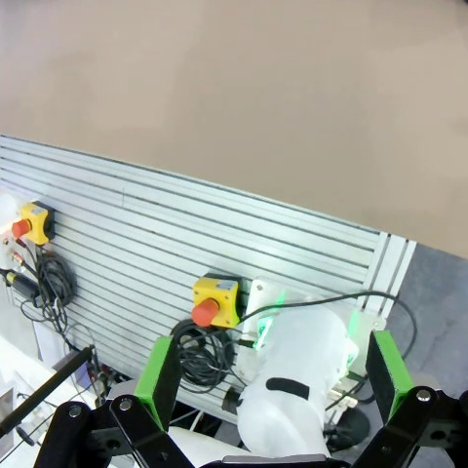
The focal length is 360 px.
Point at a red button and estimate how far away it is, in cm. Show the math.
Pixel: (204, 312)
Endpoints: (197, 324), (212, 299)
Size in pixels = √((212 − 197)² + (324 − 299)²) = 29 px
Actual size ≈ 4.9 cm
Distance from the camera = focal length × actual size ÷ size in pixels = 360 × 4.9 ÷ 29 = 60.8 cm
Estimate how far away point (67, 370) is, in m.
0.586
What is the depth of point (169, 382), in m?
0.115
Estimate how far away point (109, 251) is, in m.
0.716
